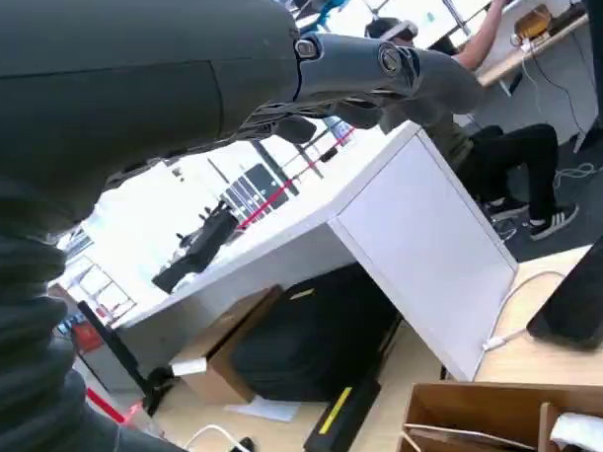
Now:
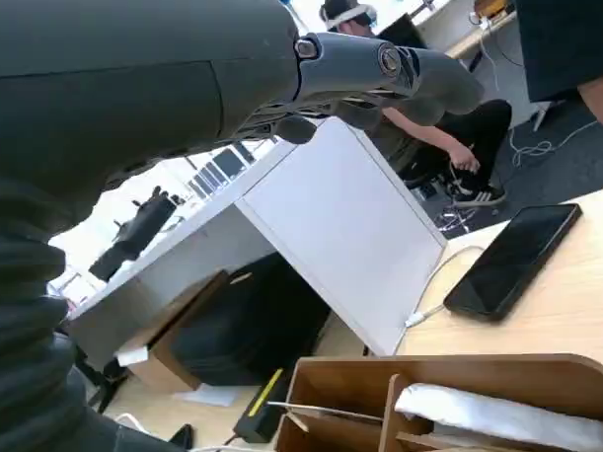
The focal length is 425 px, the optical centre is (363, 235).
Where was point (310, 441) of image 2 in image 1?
out of view
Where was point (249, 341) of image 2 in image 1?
[318, 358]
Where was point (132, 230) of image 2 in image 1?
[200, 243]
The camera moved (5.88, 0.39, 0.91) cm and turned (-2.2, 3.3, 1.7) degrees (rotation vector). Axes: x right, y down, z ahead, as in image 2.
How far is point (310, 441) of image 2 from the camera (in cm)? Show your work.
Match in image 1: out of view, so can't triangulate
Depth ≈ 25.6 cm
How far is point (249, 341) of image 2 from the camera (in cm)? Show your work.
Match in image 1: (318, 358)
Lens distortion: small
Corrected for the turn = (318, 358) rotated by (2.2, -3.3, -1.7) degrees = (297, 343)
Disparity in x = 297 - 249 = 48 px
Pixels from centre = 297 - 363 = -66 px
Depth = (focal length · move right - pixels from centre · move ahead) / disparity = (425 · 5.88 - (-66) · 0.91) / 48 = (2499 - (-60.06)) / 48 = 2559.06 / 48 = 53.3 cm
